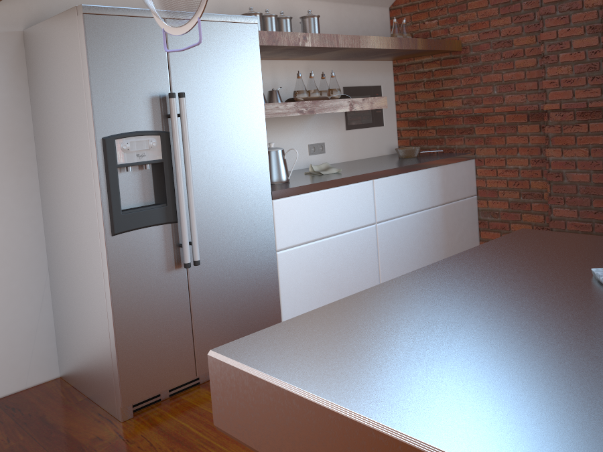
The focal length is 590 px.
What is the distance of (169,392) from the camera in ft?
9.32

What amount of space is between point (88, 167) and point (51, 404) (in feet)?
3.83

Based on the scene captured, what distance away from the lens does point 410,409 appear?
0.73 metres

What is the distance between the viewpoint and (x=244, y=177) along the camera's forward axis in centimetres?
294

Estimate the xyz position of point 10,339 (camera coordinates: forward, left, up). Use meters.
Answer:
(2.98, 1.42, -0.55)

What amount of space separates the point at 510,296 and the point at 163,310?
75.5 inches

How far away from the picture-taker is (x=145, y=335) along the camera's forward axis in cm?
266

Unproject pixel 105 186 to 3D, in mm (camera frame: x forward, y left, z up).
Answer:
(2463, 817, 166)

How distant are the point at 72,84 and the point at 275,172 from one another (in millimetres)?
1256

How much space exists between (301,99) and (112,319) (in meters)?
1.72

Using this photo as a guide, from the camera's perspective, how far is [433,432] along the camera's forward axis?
682 mm

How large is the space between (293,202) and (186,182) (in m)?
0.71

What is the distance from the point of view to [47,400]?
2926 millimetres

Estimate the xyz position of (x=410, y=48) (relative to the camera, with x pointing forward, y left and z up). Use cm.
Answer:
(386, -73, 119)

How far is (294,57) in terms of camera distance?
12.5ft

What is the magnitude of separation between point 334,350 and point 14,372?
2.60m

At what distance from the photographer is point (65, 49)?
2487mm

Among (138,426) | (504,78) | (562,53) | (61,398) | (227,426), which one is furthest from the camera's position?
(504,78)

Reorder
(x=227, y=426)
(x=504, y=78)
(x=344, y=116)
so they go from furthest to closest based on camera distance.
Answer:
(x=344, y=116)
(x=504, y=78)
(x=227, y=426)

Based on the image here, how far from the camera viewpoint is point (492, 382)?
0.78 m

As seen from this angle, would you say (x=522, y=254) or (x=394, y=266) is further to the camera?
(x=394, y=266)

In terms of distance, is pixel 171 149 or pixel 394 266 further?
pixel 394 266

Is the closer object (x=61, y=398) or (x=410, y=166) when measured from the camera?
(x=61, y=398)
